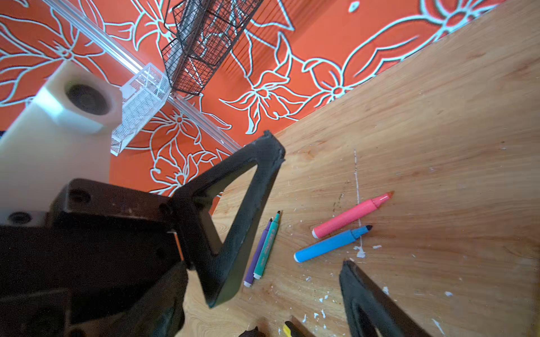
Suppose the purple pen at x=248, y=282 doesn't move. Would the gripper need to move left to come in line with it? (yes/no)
yes
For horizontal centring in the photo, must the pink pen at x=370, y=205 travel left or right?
left
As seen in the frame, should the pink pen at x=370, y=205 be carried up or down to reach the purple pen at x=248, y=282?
down
